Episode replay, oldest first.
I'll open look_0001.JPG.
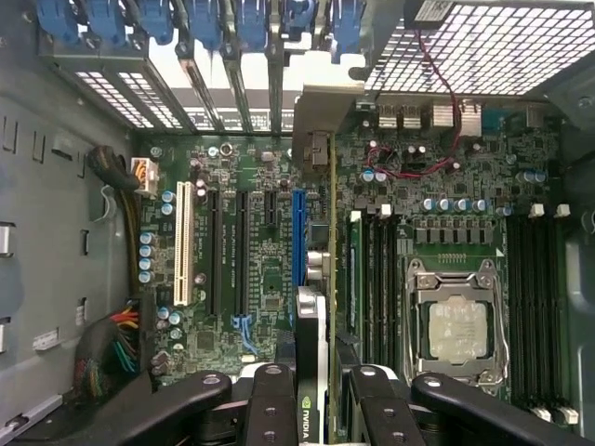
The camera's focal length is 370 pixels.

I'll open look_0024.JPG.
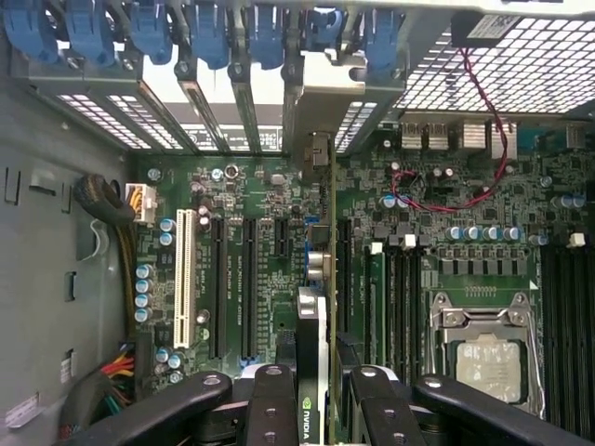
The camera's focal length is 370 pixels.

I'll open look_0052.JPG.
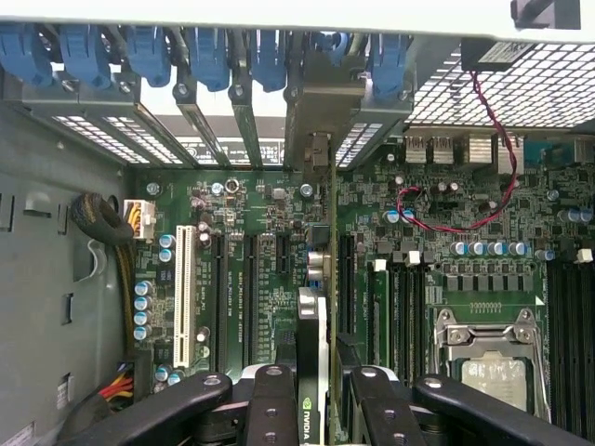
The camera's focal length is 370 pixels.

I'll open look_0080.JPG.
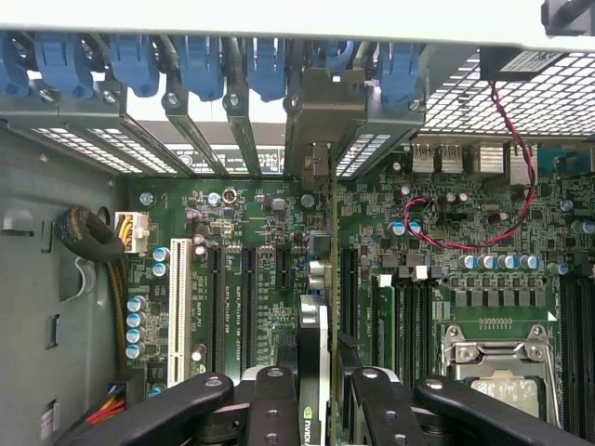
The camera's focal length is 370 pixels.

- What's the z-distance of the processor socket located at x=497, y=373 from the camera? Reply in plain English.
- Depth: 22.6 cm.
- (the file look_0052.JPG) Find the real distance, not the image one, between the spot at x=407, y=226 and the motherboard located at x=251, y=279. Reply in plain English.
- Around 10.9 cm, point to point.
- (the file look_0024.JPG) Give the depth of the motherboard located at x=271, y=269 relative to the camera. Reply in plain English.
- That's 24.3 cm.
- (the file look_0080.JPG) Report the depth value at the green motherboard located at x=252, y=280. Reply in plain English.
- Somewhere near 22.7 cm.
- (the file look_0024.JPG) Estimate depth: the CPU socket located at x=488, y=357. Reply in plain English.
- Roughly 24.0 cm from the viewpoint.
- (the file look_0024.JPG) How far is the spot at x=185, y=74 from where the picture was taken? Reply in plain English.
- It's 13.8 cm away.
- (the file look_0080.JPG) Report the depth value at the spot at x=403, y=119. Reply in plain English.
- About 12.5 cm from the camera.
